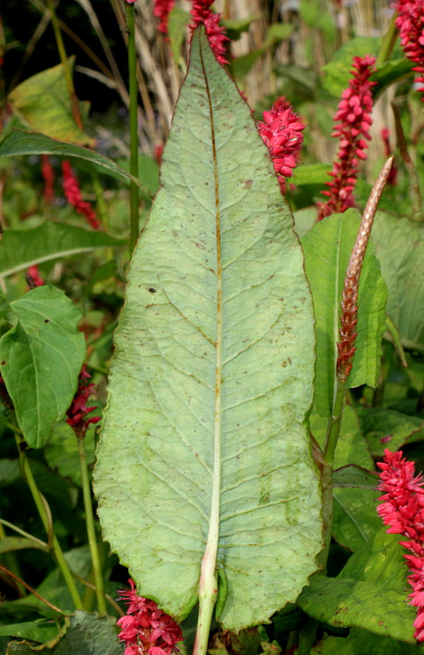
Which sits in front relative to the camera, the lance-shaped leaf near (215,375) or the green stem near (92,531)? the lance-shaped leaf
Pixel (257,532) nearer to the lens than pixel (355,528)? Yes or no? yes
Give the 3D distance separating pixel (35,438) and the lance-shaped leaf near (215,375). ~8.0 cm
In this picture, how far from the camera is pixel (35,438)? ~37.7 cm
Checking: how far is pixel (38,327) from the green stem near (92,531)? ~8.5 cm
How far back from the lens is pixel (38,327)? ~41.2 cm
